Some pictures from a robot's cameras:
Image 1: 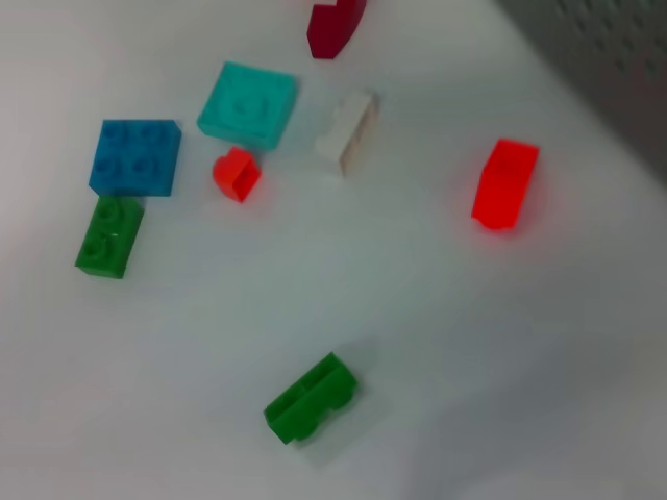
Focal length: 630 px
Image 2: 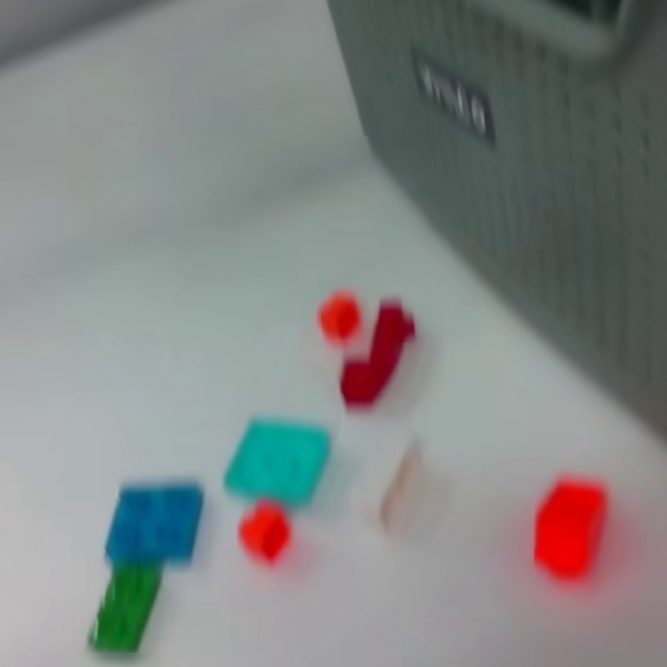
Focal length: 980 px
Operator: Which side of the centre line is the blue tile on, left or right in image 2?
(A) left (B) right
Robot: A
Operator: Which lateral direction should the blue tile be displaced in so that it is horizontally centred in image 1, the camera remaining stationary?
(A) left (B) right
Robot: B
